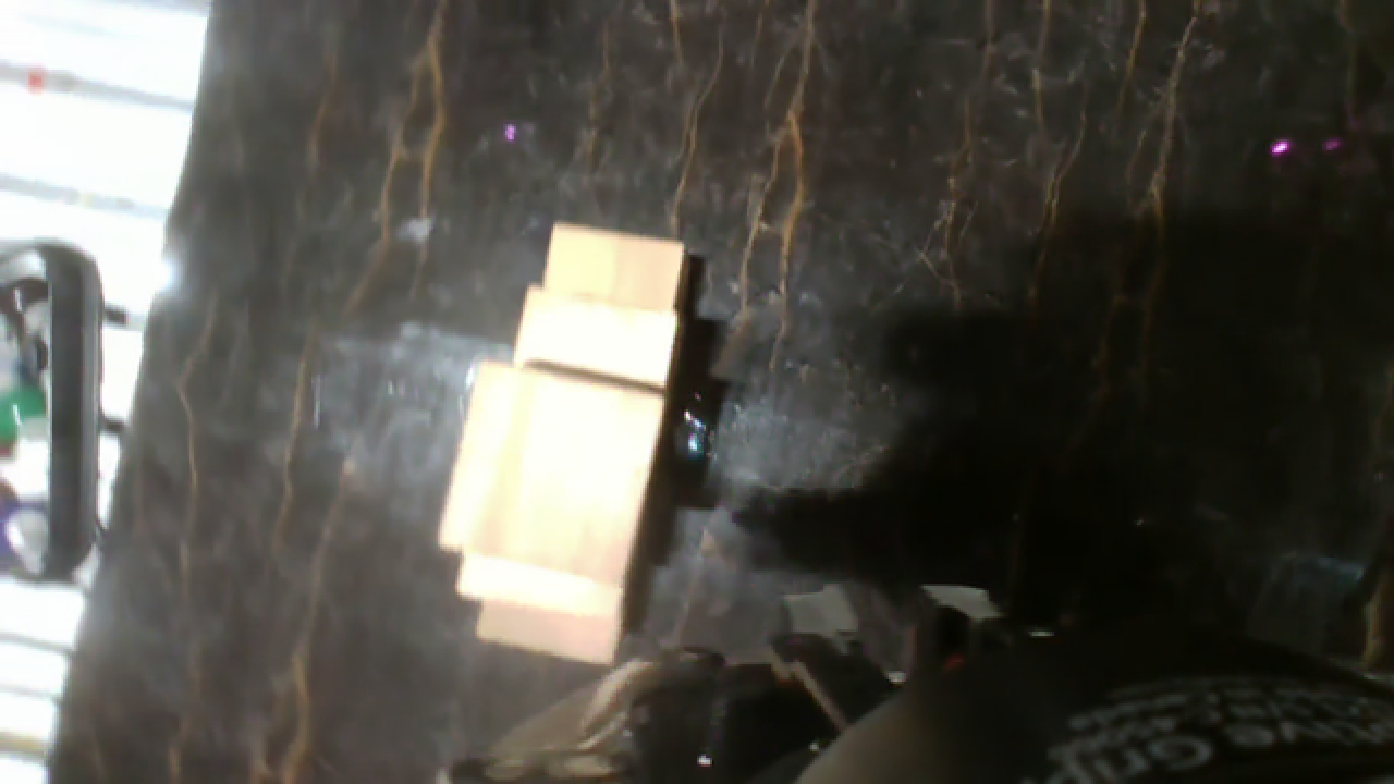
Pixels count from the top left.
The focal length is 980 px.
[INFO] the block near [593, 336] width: 0.02m.
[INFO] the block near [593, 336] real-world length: 0.05m.
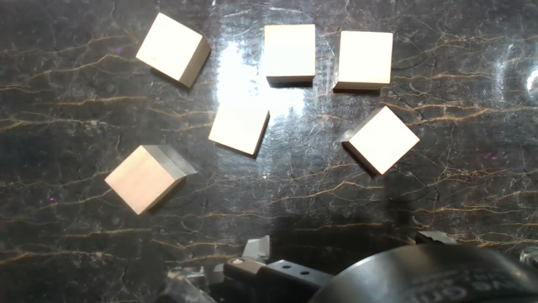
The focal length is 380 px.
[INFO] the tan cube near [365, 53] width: 0.05m.
